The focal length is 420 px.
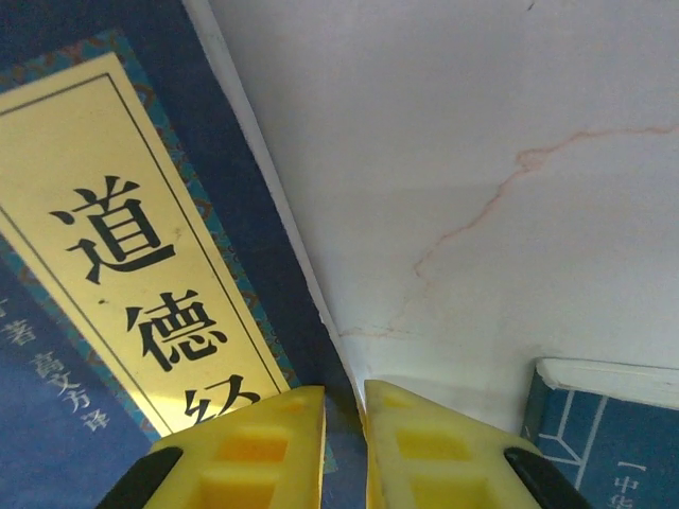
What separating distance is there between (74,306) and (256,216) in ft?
0.133

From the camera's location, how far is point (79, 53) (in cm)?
6.4

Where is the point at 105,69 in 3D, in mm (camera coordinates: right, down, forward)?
(-36, -29, 65)

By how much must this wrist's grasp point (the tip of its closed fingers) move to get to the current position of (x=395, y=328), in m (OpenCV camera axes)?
(0.011, -0.018, -0.003)

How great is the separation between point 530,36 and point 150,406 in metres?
0.102

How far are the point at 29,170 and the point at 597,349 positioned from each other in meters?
0.111

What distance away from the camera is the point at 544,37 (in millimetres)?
66

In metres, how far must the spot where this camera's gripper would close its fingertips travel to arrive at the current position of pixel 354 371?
0.008

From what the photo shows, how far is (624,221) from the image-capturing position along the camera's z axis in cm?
7.3

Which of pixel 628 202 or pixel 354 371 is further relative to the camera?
pixel 354 371

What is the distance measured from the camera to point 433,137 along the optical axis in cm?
7.5

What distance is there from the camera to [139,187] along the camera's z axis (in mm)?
72

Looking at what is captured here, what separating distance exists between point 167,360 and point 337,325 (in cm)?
3.6

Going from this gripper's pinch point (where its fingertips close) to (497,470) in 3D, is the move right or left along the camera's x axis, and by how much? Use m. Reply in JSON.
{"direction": "right", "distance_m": 0.021}

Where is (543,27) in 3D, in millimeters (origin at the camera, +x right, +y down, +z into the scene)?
(33, -36, 65)

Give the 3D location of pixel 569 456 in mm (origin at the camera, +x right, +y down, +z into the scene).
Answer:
(48, 41, 85)

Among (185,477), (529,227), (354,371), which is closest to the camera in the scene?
(185,477)

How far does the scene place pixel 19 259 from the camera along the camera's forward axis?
7.6 centimetres

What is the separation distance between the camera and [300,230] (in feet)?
0.283

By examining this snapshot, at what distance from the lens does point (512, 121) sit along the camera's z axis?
0.071 meters

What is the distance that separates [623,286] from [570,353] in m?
0.017

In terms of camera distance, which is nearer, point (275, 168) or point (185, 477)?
point (185, 477)

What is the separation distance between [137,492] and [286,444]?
2.3 centimetres

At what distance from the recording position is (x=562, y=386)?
0.267 feet

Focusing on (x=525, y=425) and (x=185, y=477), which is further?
(x=525, y=425)

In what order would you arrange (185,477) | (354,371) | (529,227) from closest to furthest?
(185,477), (529,227), (354,371)
